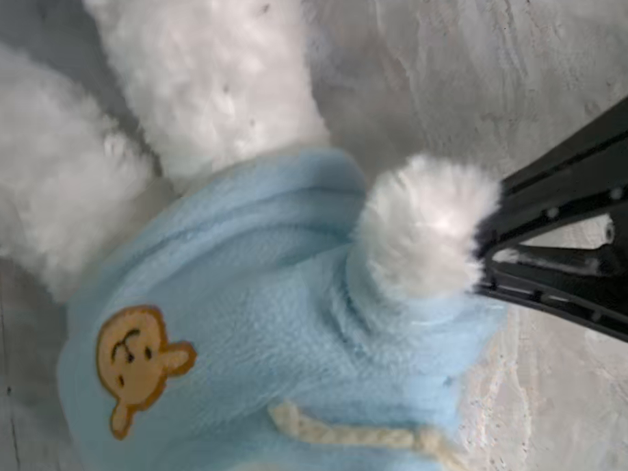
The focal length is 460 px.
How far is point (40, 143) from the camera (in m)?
0.16
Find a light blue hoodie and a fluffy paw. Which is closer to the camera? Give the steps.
Light blue hoodie: at (256, 361), depth: about 12.8 cm
Fluffy paw: at (421, 218), depth: about 10.8 cm
Depths: 10.8 < 12.8
Closer: fluffy paw
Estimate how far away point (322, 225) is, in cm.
14.5
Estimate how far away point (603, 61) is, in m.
0.40
